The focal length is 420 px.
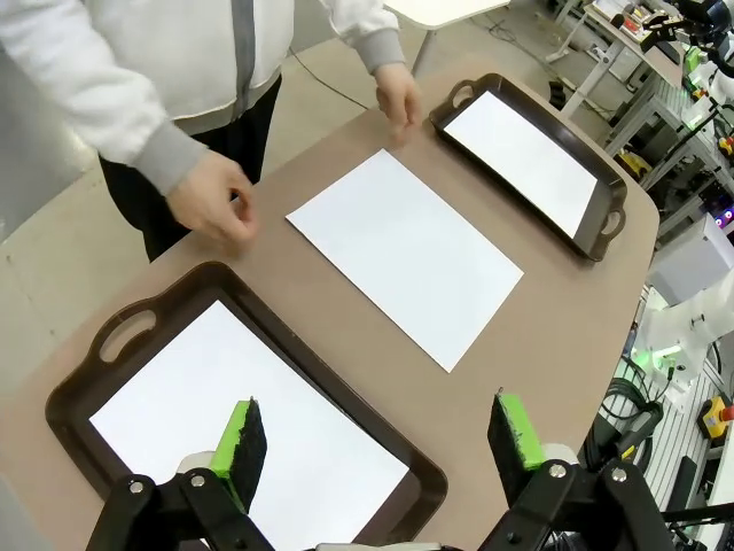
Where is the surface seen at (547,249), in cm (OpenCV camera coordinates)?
(30.2, -5.0, 64.1)

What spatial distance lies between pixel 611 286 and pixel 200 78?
74.0cm

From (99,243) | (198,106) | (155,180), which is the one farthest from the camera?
(99,243)

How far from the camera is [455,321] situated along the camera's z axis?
0.54m

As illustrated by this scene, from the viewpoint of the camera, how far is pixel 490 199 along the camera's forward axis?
654 mm

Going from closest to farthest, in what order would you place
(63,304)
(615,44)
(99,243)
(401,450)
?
(401,450), (63,304), (99,243), (615,44)

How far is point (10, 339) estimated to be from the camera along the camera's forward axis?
110.6 cm

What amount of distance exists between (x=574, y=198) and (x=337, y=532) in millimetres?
683

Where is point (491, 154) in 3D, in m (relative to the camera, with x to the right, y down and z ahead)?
(0.226, -0.224, 0.694)

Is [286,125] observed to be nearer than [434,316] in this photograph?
No

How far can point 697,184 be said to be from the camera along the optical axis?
169.5 centimetres

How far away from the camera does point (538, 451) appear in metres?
0.11

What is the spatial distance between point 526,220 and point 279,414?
1.623 feet

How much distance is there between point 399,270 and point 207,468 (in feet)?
1.52

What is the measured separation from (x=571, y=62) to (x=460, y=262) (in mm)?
3309

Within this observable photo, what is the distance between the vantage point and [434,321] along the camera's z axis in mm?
533

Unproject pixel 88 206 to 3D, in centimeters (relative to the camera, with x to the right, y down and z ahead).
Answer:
(-111.5, -29.8, 139.6)

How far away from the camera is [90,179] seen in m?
1.44

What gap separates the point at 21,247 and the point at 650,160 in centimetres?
336.2

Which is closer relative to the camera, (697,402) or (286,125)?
(697,402)

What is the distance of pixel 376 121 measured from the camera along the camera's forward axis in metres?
0.67

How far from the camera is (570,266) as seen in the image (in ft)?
2.10

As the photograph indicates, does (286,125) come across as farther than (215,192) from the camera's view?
Yes
